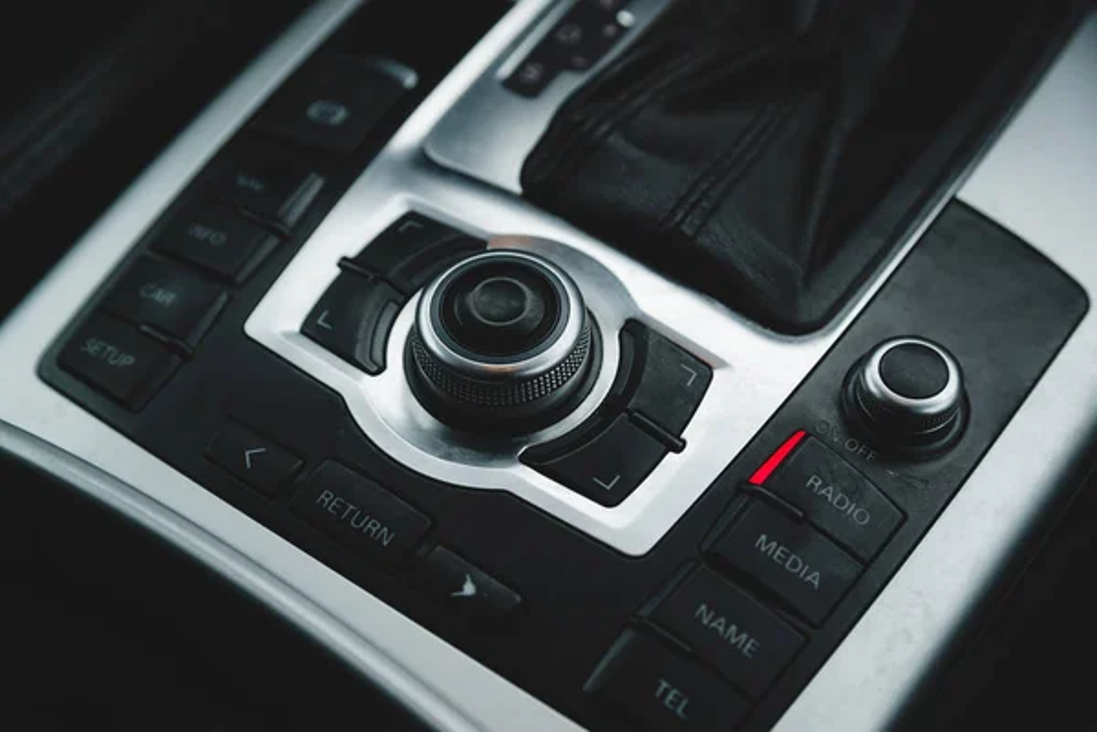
Operator: Distance of point (284,518) from the lens? (in centimetres) Reply in plain English.
Robot: The depth is 38.3 centimeters.
Operator: Give me the range from the camera to the silver ring around dial @ (505,366). (in centimetres) Reply in plain English.
Robot: It's 36.7 centimeters away.
Operator: I need to know which is nearer the camera, point (456,112) or the button labeled media @ (790,560). Reply in plain English.
Robot: The button labeled media @ (790,560).
Operator: Has the button labeled radio @ (836,498) got more than 70 centimeters of space between it and the camera? Return a boolean.
Robot: false
